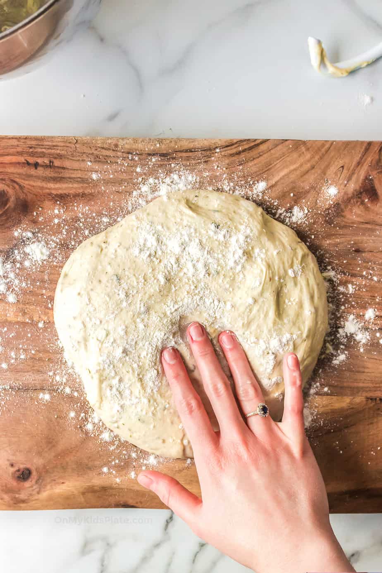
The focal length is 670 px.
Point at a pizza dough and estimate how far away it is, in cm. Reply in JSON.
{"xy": [180, 291], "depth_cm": 47.7}
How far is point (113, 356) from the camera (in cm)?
47.3
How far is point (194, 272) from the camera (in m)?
0.477
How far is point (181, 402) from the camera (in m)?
0.463
